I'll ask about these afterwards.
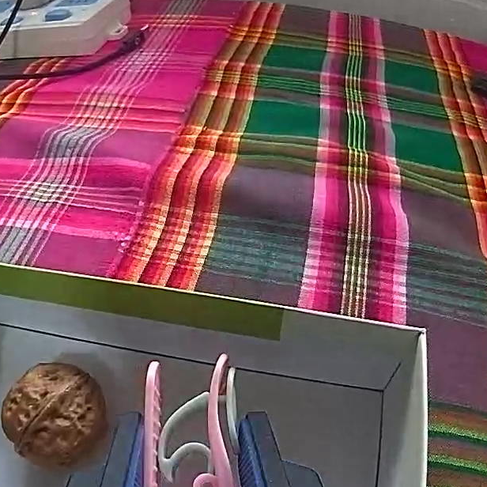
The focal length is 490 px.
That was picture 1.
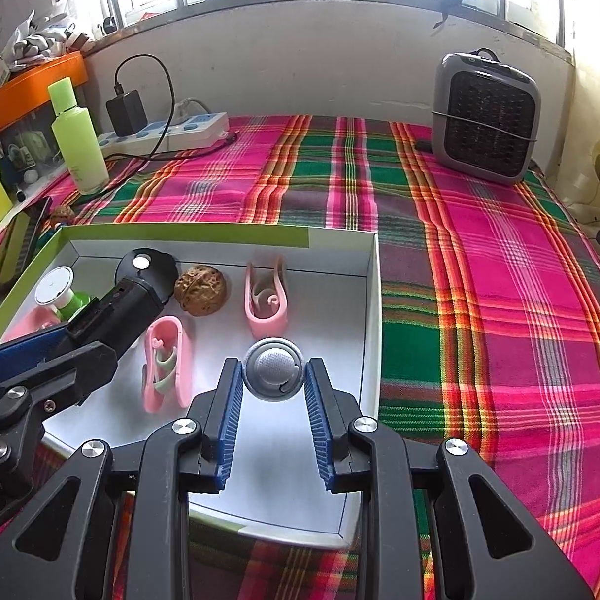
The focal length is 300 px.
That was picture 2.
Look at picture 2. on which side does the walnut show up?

Left

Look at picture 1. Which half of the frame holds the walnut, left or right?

Left

